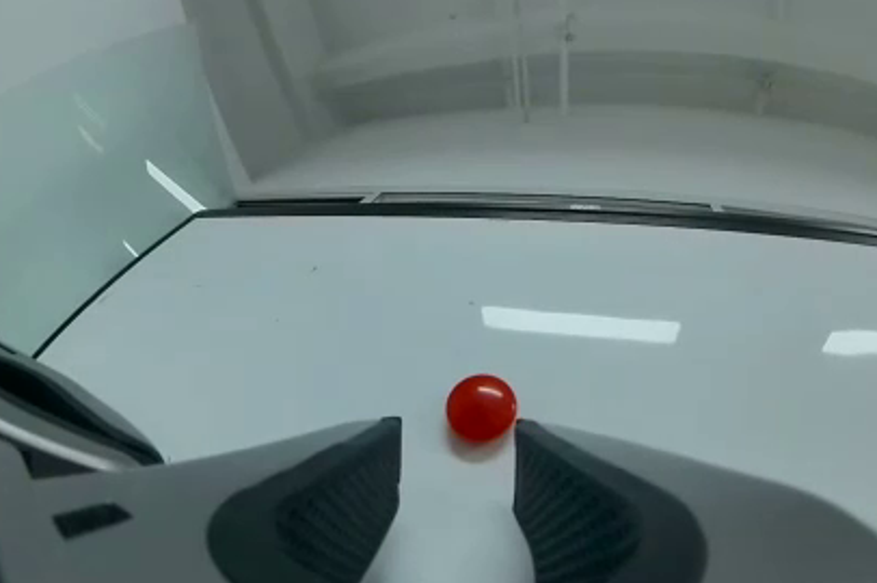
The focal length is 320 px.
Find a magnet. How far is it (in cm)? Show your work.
Pixel: (478, 407)
Edges: (446, 410), (517, 410)
Size in pixels = 517 - 446 = 71 px
Actual size ≈ 2.9 cm
Distance from the camera = focal length * actual size / size in pixels = 320 * 2.9 / 71 = 13.1 cm
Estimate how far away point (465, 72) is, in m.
1.745
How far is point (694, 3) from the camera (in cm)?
111.3
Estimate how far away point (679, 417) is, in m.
0.111
